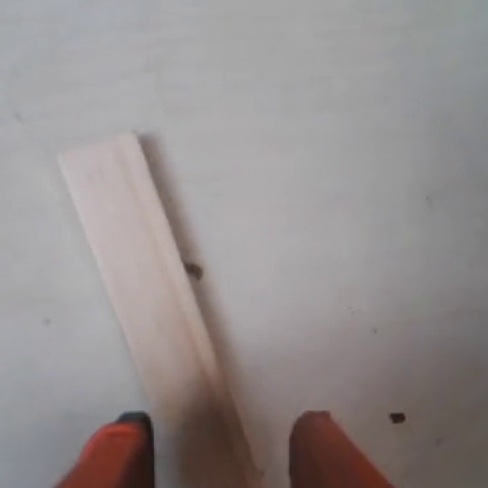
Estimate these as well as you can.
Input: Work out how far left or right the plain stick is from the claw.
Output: left by 1.2 cm
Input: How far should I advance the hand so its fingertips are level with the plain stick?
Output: 3.3 cm
